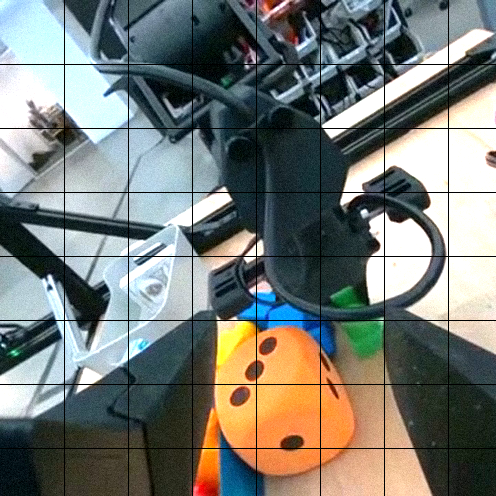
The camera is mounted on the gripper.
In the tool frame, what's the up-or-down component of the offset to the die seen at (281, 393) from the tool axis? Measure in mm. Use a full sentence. In end-effector coordinates, the vertical delta from the gripper's pointing axis to the die seen at (281, 393) is 139 mm down.
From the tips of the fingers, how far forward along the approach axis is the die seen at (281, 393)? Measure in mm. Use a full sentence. Projected onto the approach axis, the distance from the fingertips to the die seen at (281, 393) comes to 150 mm.
